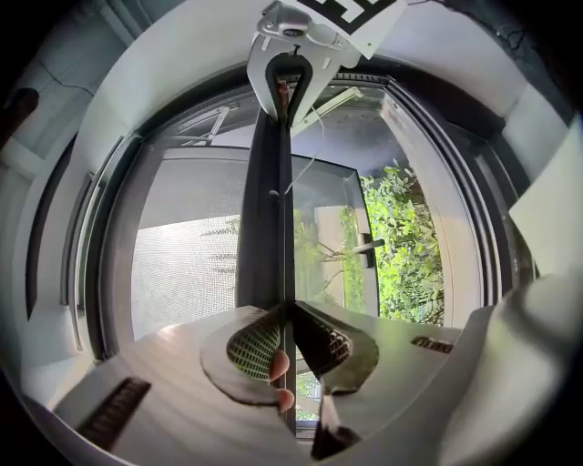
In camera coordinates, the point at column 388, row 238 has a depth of 507 millimetres.
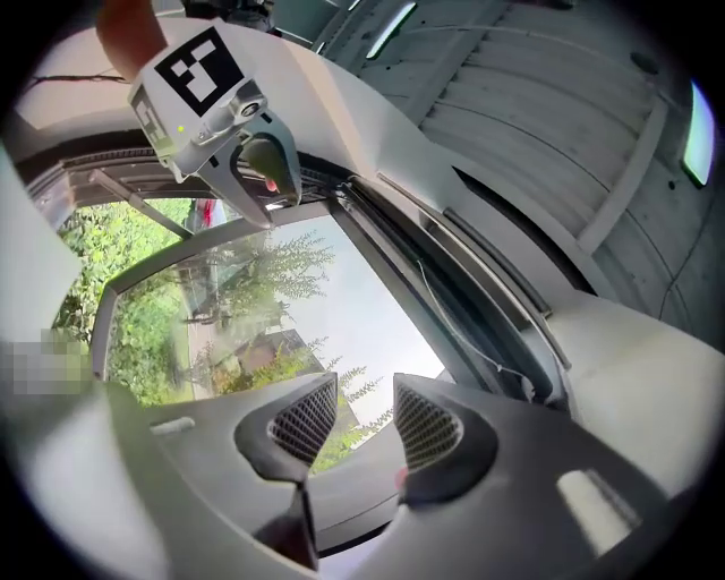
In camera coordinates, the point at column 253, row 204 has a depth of 149 millimetres.
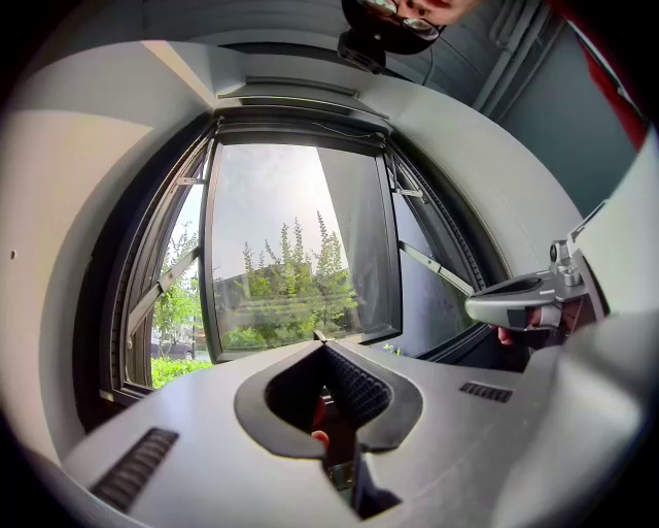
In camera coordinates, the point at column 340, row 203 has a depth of 557 millimetres.
